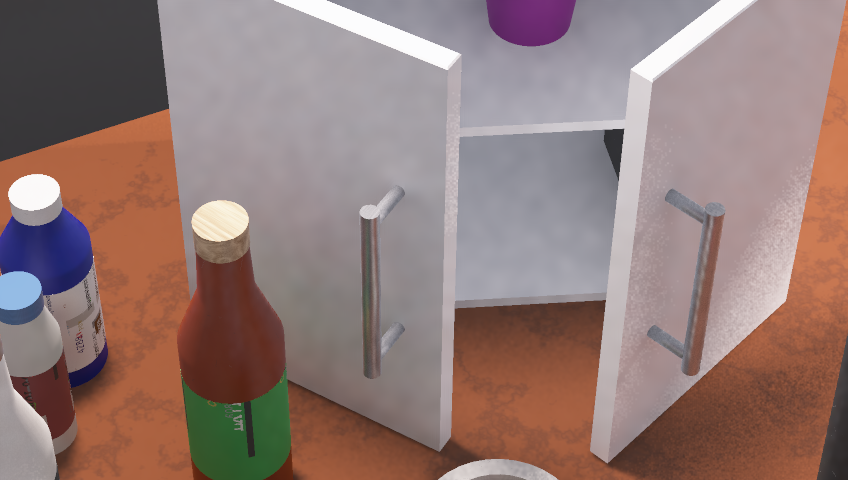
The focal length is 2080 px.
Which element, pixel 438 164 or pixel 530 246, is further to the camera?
pixel 530 246

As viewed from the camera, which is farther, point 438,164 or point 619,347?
point 619,347

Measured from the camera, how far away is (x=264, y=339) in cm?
114.6

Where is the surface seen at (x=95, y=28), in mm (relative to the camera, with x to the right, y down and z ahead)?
(-249, -161, 1583)

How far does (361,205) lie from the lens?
1.163 meters

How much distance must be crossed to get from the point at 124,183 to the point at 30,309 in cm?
26.2

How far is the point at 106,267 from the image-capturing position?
4.555 ft

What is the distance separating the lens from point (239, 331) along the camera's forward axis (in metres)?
1.134

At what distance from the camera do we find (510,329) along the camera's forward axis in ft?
4.441

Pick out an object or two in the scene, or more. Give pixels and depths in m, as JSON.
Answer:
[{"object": "bottle", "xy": [232, 358], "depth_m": 1.140}]

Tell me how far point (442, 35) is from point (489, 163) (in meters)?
0.165

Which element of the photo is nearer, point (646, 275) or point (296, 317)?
point (646, 275)

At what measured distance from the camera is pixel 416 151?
1.107m

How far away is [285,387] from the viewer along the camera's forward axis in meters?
1.190

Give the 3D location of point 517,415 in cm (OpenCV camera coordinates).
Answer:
(5.9, 11.0, 130.5)

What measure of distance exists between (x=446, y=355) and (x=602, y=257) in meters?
0.205

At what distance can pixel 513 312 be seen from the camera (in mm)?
1364

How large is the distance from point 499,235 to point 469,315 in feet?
0.226
